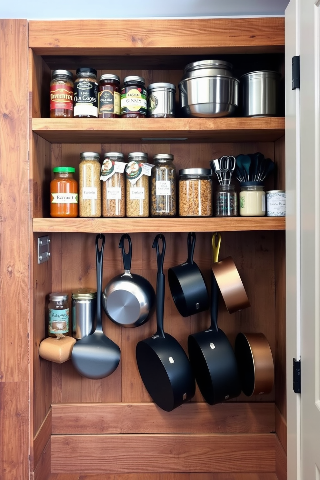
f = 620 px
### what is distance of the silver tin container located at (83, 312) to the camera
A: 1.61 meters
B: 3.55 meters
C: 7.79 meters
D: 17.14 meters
A

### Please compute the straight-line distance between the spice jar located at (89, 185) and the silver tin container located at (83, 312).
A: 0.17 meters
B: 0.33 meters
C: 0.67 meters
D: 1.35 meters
B

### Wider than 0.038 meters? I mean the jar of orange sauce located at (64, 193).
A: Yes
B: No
A

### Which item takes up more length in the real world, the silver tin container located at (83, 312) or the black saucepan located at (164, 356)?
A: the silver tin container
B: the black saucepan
B

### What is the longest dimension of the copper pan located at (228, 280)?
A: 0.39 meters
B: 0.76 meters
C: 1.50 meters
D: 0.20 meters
D

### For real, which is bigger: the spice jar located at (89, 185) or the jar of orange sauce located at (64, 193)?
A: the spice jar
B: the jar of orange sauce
A

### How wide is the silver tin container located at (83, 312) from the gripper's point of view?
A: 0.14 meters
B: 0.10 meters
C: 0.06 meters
C

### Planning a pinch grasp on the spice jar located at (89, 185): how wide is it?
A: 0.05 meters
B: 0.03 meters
A

